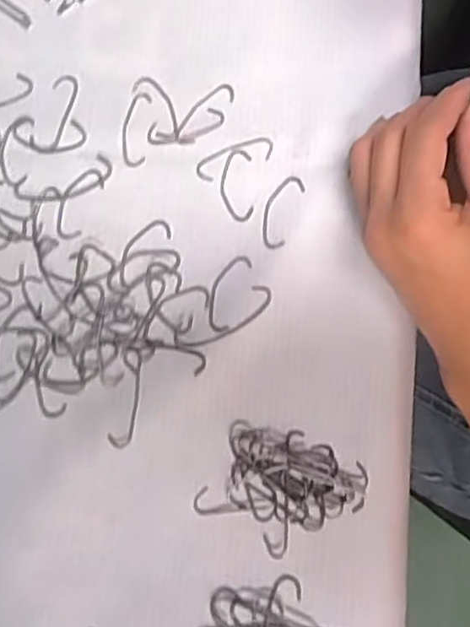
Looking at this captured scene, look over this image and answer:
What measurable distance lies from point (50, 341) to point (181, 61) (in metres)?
0.160

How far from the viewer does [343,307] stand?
1.066 feet

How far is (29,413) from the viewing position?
337 mm

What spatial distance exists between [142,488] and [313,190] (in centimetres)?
16.6

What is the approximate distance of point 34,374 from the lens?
0.338 metres

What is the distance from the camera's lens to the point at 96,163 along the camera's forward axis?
1.115 feet

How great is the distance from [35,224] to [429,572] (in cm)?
100.5

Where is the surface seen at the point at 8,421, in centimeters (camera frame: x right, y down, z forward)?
(-10.8, 5.0, 33.7)

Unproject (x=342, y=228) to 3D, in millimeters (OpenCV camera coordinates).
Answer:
(54, -43, 327)

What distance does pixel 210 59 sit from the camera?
33.9 cm

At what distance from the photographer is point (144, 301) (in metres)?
0.336

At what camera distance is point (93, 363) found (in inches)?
13.22

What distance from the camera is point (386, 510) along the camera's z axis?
32.0 cm

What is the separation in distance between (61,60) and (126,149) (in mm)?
63

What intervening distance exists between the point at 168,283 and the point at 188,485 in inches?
3.83

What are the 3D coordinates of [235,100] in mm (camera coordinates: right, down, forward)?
(0, -113, 337)

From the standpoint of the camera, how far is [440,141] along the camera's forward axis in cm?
27.2
